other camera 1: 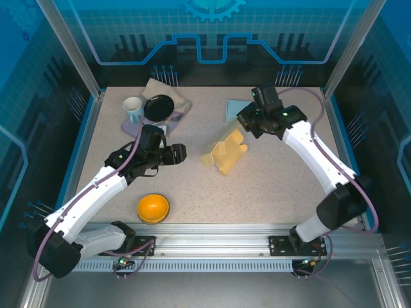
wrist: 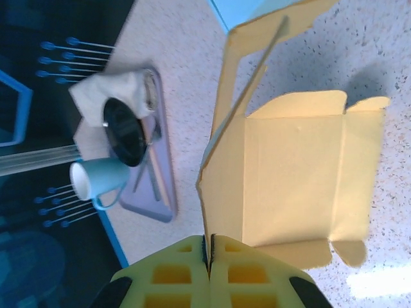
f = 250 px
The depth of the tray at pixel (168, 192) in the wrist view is 495 millimetres.
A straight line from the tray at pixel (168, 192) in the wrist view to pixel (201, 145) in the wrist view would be 134 millimetres long.
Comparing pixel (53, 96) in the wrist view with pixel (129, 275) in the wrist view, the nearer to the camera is pixel (129, 275) in the wrist view.
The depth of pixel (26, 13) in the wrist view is 393 millimetres.
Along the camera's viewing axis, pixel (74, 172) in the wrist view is 535 millimetres out.
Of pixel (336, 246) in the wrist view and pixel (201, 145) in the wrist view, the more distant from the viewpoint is pixel (201, 145) in the wrist view.
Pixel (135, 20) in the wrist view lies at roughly 471 millimetres from the camera.
